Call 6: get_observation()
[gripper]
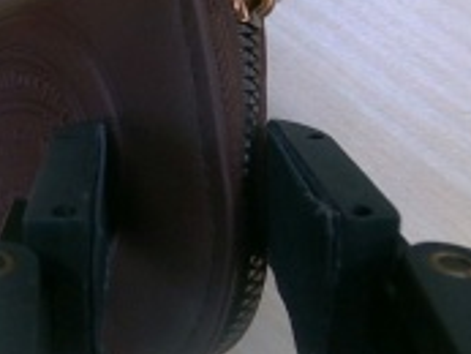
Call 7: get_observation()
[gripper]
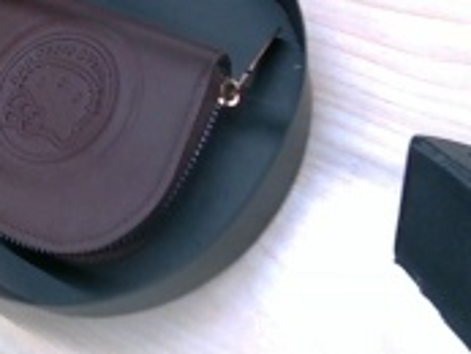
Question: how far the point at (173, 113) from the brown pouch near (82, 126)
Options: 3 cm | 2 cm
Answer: 3 cm

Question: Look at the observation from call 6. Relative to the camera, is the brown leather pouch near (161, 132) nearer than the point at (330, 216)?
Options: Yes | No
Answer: No

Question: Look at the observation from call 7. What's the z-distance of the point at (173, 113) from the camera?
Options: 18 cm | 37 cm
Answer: 18 cm

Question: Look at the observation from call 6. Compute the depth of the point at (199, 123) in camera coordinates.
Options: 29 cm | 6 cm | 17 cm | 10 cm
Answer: 10 cm

